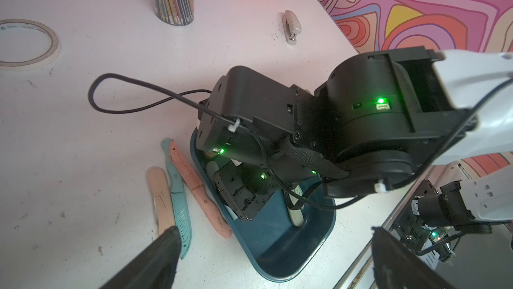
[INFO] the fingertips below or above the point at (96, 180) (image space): Below.
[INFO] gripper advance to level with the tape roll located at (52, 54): 26 cm.
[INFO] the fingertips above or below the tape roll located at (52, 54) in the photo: Below.
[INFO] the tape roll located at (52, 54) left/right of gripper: Left.
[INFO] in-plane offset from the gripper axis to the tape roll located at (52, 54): Left: 35 cm and up: 5 cm.
